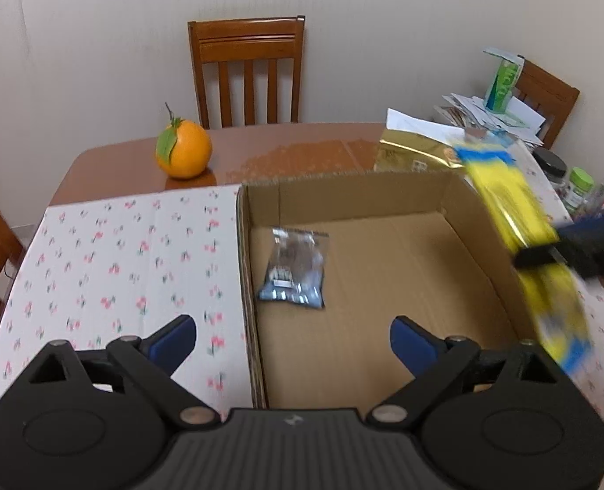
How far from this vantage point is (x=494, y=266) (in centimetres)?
29.9

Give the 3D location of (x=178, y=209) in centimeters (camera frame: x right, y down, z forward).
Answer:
(-15.3, -4.4, 38.4)

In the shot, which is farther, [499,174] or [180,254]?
[180,254]

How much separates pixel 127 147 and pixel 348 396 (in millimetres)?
518

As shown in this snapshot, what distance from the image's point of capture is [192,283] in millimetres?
310

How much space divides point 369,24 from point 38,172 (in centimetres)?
150.9

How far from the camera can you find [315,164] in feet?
1.55

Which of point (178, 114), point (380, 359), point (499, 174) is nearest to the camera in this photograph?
point (499, 174)

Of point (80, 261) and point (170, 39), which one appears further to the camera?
point (170, 39)

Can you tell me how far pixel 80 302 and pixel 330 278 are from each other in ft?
0.85

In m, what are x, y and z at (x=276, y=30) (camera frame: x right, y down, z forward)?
(-0.078, -0.702, 0.901)

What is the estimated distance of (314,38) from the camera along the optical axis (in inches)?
39.23

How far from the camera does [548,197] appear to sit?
399mm

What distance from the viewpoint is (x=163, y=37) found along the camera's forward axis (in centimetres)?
87.8

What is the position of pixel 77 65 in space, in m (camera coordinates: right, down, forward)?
(-0.812, -0.653, 0.845)

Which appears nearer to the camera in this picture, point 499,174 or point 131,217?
point 499,174

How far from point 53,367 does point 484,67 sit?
1.62m

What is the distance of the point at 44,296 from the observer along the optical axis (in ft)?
0.91

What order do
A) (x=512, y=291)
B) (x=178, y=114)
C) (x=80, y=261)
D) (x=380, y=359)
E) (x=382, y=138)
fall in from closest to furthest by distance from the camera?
1. (x=380, y=359)
2. (x=512, y=291)
3. (x=80, y=261)
4. (x=382, y=138)
5. (x=178, y=114)

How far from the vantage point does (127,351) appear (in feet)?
0.27

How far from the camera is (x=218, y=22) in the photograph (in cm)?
84.2

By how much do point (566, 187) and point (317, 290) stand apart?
501 millimetres

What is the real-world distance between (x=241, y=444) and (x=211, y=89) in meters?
1.16
